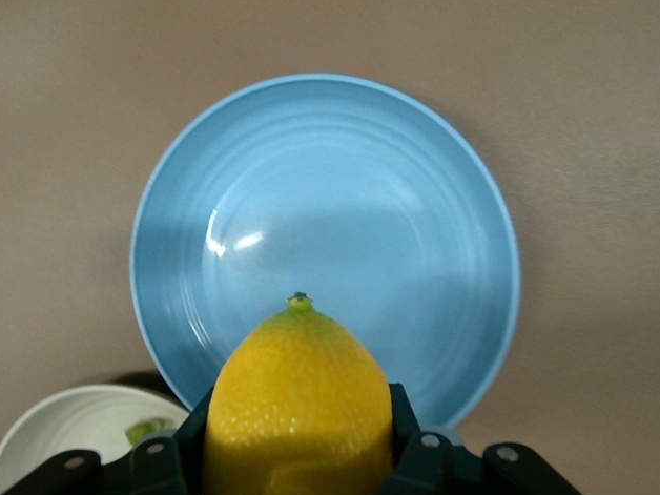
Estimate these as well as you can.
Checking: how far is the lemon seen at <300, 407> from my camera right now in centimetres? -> approximately 10.9 cm
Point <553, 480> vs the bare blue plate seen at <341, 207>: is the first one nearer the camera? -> yes
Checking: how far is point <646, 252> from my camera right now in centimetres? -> approximately 19.2 cm
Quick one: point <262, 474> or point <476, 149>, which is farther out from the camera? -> point <476, 149>
